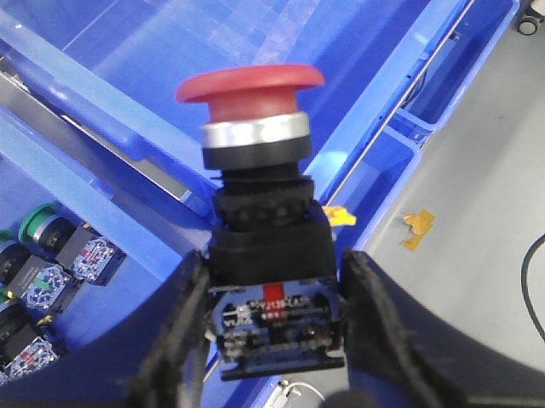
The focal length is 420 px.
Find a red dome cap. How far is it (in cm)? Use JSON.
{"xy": [249, 93], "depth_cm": 10.6}
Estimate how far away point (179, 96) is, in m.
0.111
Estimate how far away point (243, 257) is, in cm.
11.0
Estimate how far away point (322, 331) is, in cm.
11.7
